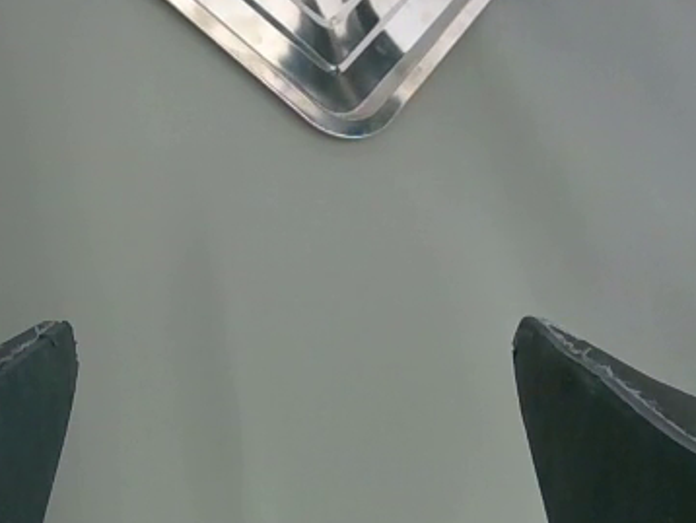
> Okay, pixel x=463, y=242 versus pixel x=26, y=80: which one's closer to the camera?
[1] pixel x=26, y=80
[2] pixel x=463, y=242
1
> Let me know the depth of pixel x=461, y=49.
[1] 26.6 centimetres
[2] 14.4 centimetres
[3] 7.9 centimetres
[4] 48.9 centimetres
4
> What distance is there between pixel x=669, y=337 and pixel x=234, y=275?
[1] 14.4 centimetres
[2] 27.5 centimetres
2
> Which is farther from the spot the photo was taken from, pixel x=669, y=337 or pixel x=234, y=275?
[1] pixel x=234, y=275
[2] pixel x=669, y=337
2
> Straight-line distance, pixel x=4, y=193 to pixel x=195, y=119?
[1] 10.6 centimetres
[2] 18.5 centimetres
1
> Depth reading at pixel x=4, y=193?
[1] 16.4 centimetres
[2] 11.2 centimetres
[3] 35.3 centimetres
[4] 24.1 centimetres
3
